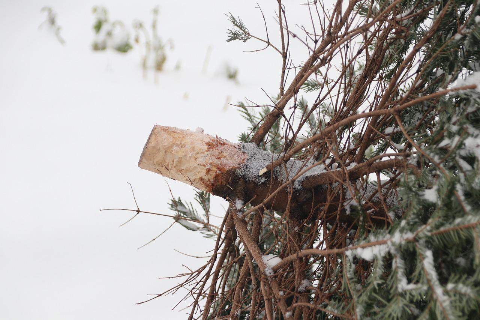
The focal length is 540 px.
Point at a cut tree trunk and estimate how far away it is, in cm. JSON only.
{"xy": [234, 173], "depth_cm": 85.0}
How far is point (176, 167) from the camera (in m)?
0.86
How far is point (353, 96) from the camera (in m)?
0.87
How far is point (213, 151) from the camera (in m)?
0.85
